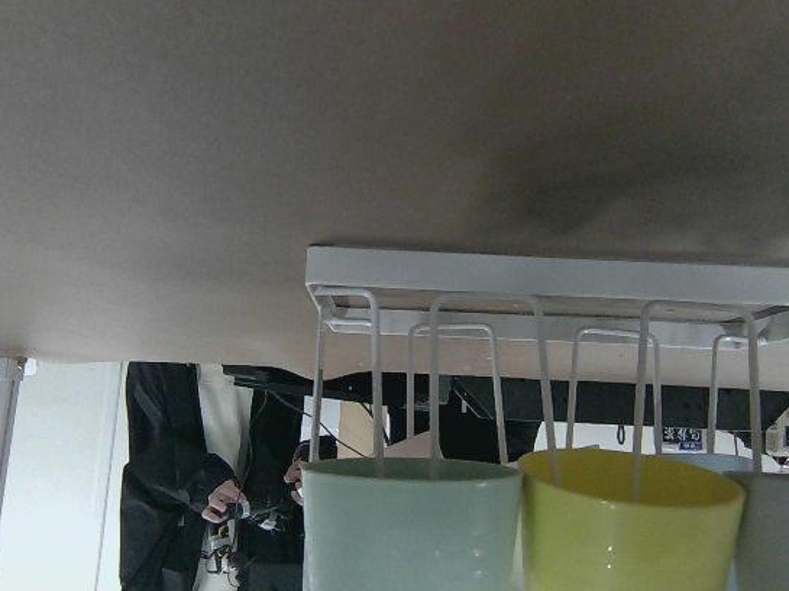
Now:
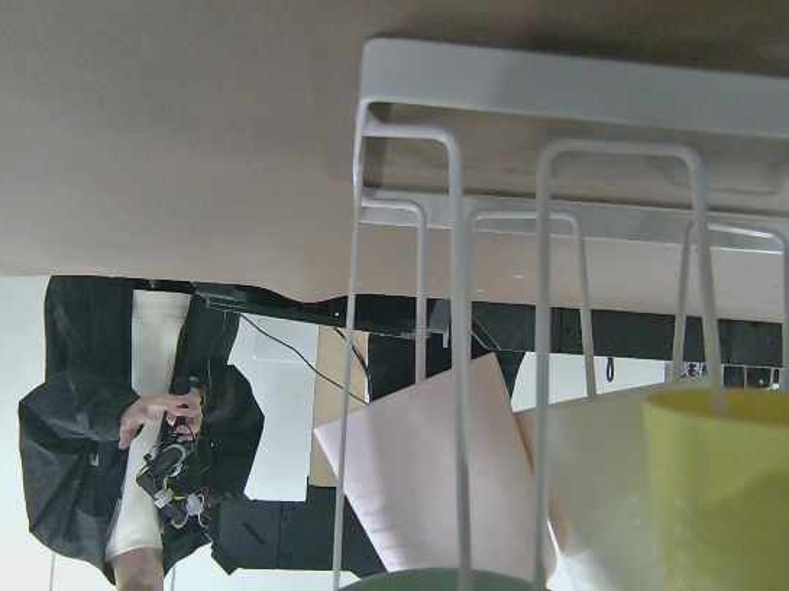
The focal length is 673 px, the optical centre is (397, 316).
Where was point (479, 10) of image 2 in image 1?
[369, 235]
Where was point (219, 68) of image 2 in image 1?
[223, 255]
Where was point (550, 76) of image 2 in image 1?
[421, 264]
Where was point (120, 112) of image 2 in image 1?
[161, 273]
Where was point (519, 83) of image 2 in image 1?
[402, 269]
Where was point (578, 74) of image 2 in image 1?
[439, 262]
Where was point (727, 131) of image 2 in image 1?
[536, 293]
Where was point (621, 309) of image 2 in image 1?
[597, 380]
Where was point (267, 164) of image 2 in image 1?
[264, 296]
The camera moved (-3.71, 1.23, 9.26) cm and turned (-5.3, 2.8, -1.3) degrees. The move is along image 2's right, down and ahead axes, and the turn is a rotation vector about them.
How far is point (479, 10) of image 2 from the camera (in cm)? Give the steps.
Same point in image 1: (369, 235)
Lens distortion: small
With the camera's turn undone = (369, 235) rotated by (5.3, -2.8, 1.3) degrees = (338, 170)
Shift in y = 170 − 10 = 160 px
Pixels from centre = 170 − 316 = -146 px
Depth = (focal length × move down − pixels from centre × move ahead) / shift = (673 × 1.23 − (-146) × 9.26) / 160 = (827.79 − (-1351.96)) / 160 = 2179.75 / 160 = 13.6 cm
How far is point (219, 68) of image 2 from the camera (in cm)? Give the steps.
Same point in image 1: (223, 255)
Lens distortion: small
With the camera's turn undone = (223, 255) rotated by (5.3, -2.8, 1.3) degrees = (187, 186)
Shift in y = 186 − 68 = 118 px
Pixels from centre = 186 − 316 = -130 px
Depth = (focal length × move down − pixels from centre × move ahead) / shift = (673 × 1.23 − (-130) × 9.26) / 118 = (827.79 − (-1203.8)) / 118 = 2031.59 / 118 = 17.2 cm
